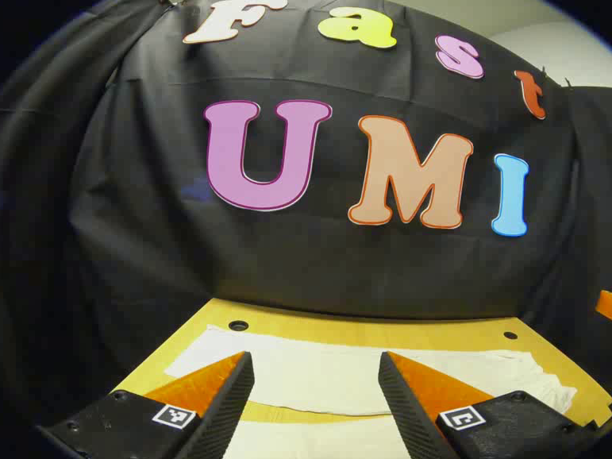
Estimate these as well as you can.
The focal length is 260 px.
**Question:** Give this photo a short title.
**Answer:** Gripper facing a lettered black backdrop

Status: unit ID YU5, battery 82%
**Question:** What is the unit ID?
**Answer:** YU5

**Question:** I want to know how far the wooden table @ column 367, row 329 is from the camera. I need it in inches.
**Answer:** approximately 24.6 inches

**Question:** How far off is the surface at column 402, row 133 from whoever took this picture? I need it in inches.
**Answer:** approximately 21.7 inches

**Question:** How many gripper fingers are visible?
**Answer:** There are two gripper fingers visible.

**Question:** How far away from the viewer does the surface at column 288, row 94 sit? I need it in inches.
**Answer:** approximately 21.8 inches

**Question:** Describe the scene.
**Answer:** A gripper with two black and orange fingers points at a light wooden table with white cloth spread on it. Behind the table hangs a black cloth backdrop decorated with large colorful letters.

